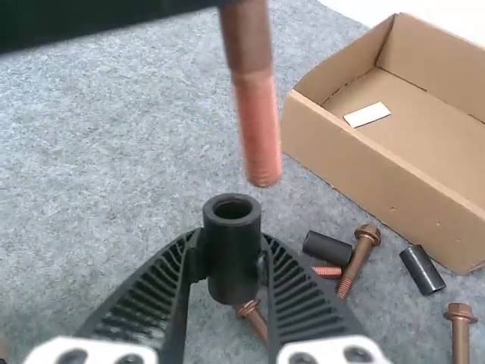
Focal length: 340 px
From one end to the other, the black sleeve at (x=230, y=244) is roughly 4.3 centimeters.
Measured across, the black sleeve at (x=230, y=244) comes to 2.2 centimeters.
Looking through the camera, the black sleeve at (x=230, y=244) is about 11.6 centimeters away.
